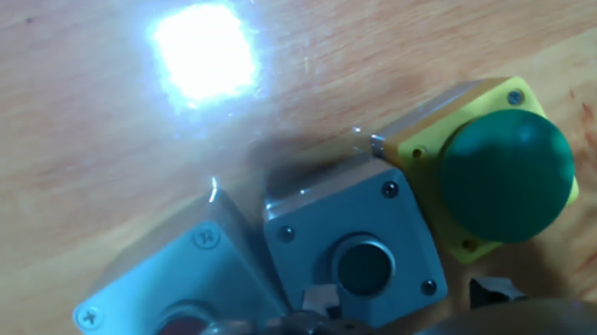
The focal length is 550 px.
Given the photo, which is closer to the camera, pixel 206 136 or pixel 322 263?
pixel 322 263

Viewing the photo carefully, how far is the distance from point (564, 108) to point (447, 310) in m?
0.14

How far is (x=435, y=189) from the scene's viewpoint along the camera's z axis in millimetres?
260

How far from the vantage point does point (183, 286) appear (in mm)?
237

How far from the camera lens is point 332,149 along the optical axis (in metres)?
0.32

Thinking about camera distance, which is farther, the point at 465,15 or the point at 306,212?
the point at 465,15

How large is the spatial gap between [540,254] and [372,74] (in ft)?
0.51

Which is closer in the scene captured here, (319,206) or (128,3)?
(319,206)

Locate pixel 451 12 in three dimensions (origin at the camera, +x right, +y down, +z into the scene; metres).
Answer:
(0.088, -0.090, 0.317)

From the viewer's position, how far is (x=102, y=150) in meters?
0.31

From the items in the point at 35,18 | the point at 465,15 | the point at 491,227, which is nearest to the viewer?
the point at 491,227

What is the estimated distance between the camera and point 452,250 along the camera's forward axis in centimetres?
26.6

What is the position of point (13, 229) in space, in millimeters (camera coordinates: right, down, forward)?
(-159, 34, 310)

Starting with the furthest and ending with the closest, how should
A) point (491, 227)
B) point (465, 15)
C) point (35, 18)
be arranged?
point (465, 15)
point (35, 18)
point (491, 227)

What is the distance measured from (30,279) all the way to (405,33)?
25.6 centimetres

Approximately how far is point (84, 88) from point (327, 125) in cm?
13.6

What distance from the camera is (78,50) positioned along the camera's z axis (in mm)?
302

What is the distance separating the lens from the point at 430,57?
319 millimetres

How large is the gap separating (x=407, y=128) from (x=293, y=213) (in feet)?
0.26

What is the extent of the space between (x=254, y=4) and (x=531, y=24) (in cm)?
16.2

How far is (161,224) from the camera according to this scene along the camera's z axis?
31.7 centimetres

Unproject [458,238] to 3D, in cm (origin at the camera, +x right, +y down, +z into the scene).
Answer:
(7.7, 3.5, 26.4)

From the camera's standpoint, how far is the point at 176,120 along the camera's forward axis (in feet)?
1.02
